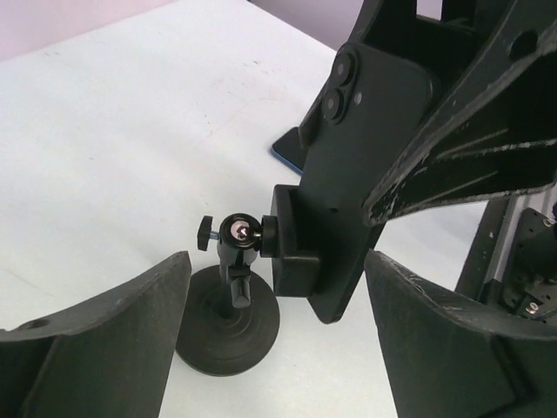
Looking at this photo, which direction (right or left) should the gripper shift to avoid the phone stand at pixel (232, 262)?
right
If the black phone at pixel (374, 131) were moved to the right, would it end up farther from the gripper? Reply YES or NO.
YES
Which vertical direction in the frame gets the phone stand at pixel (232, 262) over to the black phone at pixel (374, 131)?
up
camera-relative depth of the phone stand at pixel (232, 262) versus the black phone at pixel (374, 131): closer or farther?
farther
